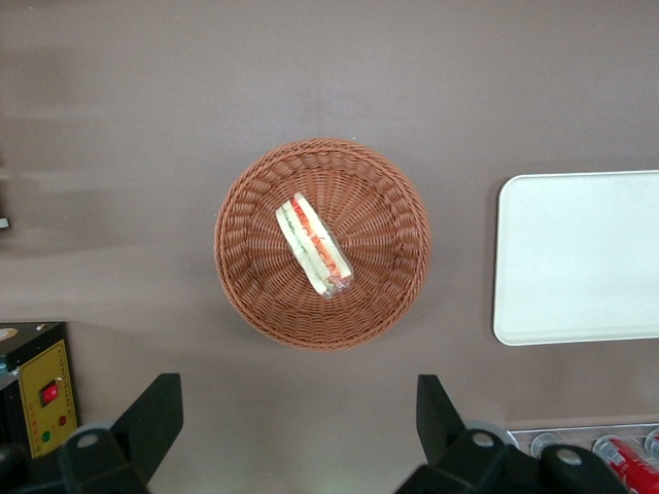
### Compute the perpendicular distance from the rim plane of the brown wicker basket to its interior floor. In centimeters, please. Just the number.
4.4

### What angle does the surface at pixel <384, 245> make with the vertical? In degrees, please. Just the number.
89

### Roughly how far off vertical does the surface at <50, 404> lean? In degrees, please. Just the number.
4

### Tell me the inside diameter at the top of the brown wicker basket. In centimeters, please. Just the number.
27.4

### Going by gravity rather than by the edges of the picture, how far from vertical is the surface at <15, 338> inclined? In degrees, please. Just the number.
1

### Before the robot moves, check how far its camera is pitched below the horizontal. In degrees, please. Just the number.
80

